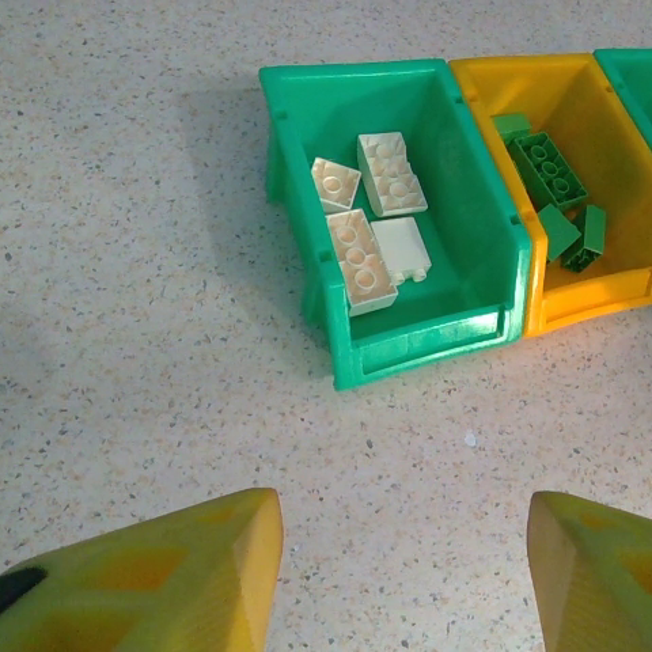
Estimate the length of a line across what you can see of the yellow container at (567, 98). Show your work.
Real size ≈ 18.4 cm
Edge pixels: (545, 56), (615, 311)
Size in the image = √((615 - 545)² + (311 - 56)²) = 264 px
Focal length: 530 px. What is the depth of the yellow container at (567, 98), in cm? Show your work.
Depth = focal length × real size / size in the image = 530 × 18.4 / 264 = 36.9 cm
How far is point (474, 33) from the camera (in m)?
0.478
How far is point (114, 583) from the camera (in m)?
0.067
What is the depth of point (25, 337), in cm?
28.5
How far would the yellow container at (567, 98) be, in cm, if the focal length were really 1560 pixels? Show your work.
Depth = focal length × real size / size in the image = 1560 × 18.4 / 264 = 108.7 cm
